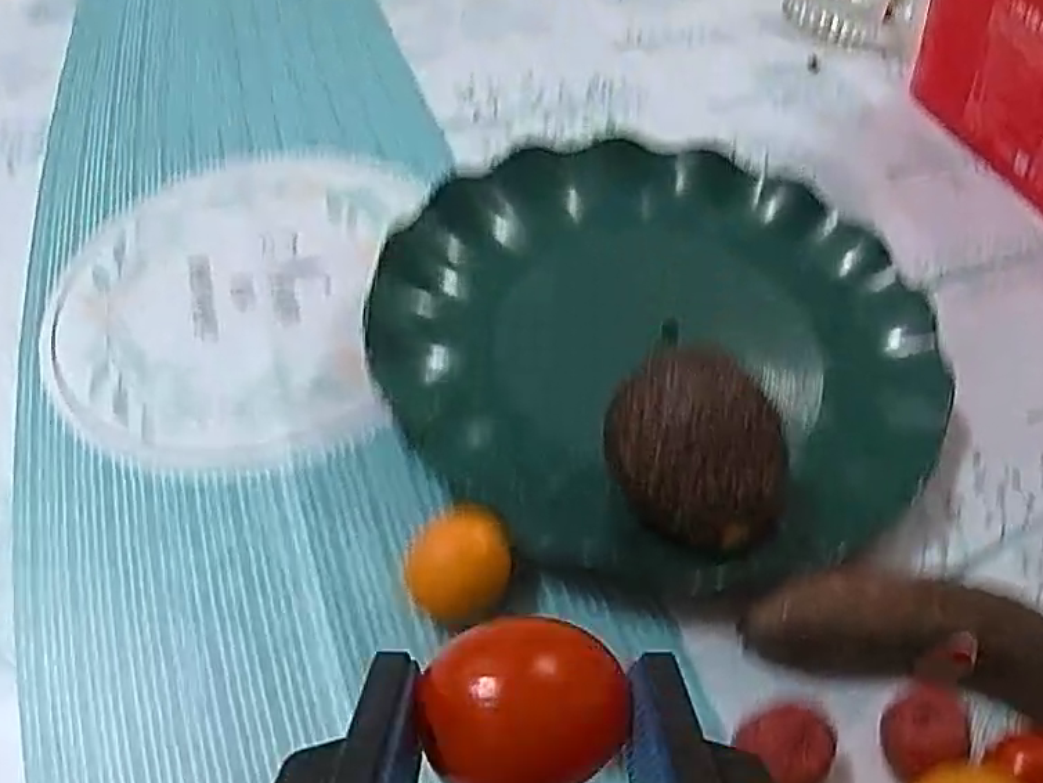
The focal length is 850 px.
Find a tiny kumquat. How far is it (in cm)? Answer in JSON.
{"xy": [461, 560], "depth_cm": 26.7}
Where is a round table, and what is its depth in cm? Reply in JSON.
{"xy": [184, 180], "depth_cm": 41.6}
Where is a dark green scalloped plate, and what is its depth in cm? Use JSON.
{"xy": [516, 346], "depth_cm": 34.6}
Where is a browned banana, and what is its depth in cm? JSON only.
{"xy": [917, 630], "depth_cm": 25.4}
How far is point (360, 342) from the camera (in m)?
0.352
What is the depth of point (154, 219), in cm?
39.7
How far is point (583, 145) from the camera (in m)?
0.396
